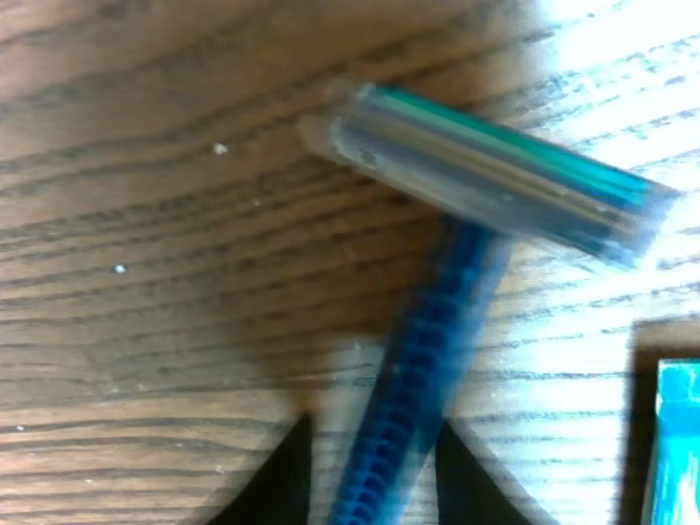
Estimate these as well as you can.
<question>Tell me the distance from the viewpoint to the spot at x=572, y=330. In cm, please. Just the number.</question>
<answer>8.3</answer>
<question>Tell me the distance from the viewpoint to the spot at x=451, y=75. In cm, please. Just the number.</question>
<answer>7.0</answer>
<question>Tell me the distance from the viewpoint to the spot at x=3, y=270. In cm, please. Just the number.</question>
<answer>10.2</answer>
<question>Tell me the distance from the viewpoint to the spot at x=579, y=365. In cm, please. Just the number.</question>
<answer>8.5</answer>
